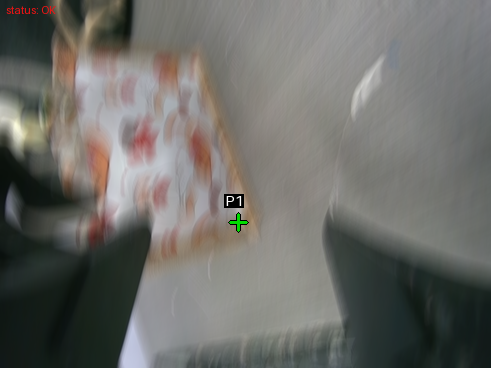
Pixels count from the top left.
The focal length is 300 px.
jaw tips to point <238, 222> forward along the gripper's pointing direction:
9.1 cm
